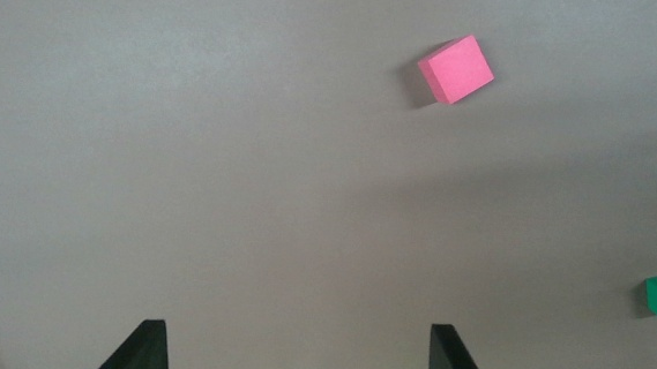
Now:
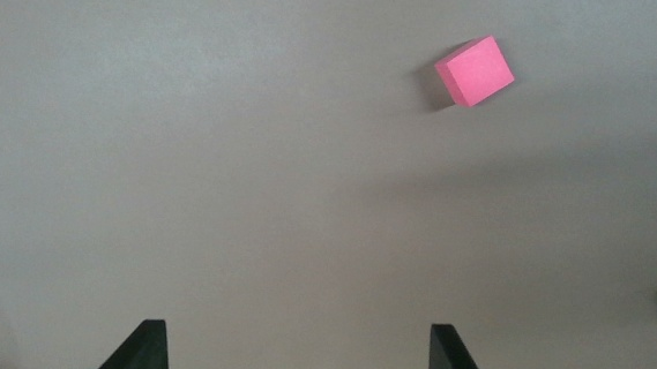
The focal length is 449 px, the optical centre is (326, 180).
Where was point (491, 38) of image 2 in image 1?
[472, 37]
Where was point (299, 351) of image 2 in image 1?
[281, 344]
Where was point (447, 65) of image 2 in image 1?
[429, 62]
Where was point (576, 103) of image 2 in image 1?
[555, 103]
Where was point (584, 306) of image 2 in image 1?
[561, 302]
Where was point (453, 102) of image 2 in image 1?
[434, 99]
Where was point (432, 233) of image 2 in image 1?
[413, 228]
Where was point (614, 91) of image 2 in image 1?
[591, 92]
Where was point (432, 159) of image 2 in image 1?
[414, 156]
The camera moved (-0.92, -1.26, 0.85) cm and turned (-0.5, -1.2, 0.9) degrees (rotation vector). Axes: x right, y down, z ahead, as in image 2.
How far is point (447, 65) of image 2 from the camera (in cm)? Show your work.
Match in image 1: (429, 62)
Lens distortion: small
Corrected for the turn = (429, 62) rotated by (0.5, 1.2, -0.9) degrees = (437, 56)
Parallax in x = 437 - 447 = -10 px
Pixels from centre = 437 - 326 = 111 px
Depth = (focal length · move right - pixels from centre · move ahead) / parallax = (449 · (-0.92) - 111 · 0.85) / (-10) = (-413.08 - 94.35) / (-10) = -507.43 / (-10) = 50.7 cm
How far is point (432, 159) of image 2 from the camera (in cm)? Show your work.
Match in image 1: (414, 156)
Lens distortion: small
Corrected for the turn = (414, 156) rotated by (0.5, 1.2, -0.9) degrees = (423, 150)
Parallax in x = 423 - 432 = -9 px, too small to triangulate
Estimated depth ≈ 59.4 cm
